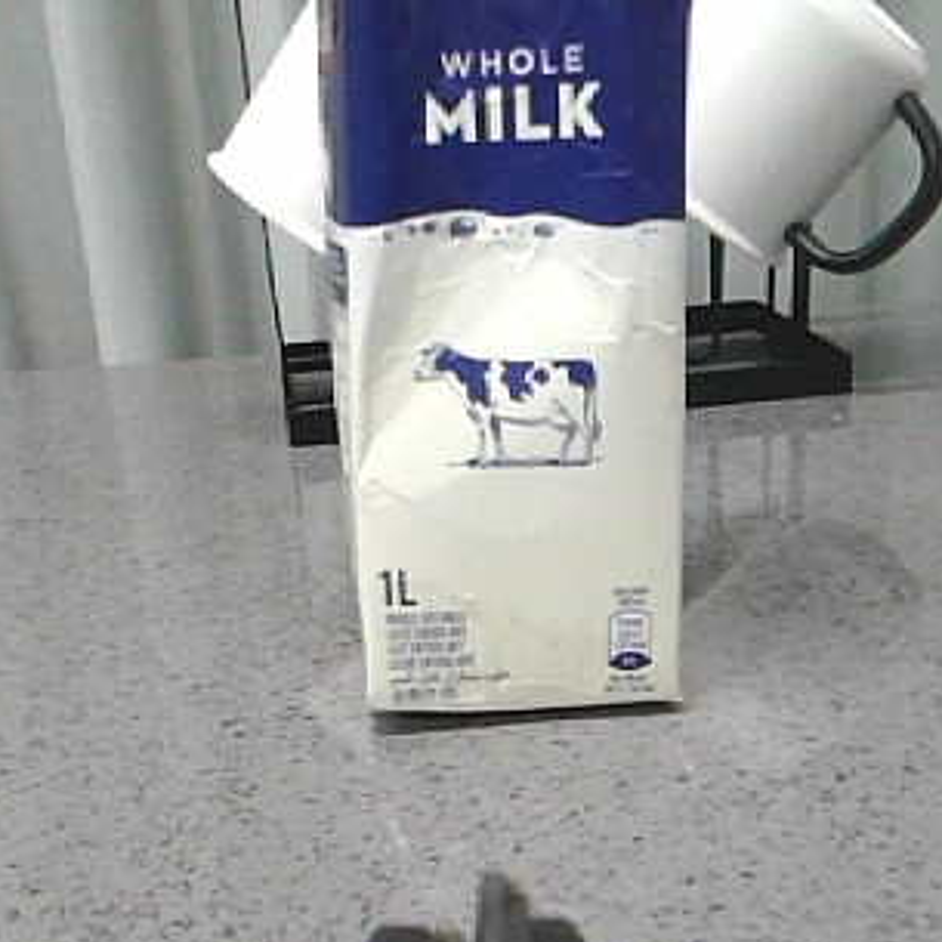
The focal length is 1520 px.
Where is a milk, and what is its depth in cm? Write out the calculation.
Pixel: (504, 131)
Edges: (335, 355), (684, 355)
Size in the image = 684 - 335 = 349 px
True size ≈ 7.3 cm
Depth = focal length · true size / size in the image = 1520 · 7.3 / 349 = 31.8 cm
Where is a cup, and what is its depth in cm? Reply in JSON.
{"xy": [270, 155], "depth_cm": 52.4}
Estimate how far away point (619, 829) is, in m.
0.305
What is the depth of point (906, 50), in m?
0.533
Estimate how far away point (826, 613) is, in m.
0.403
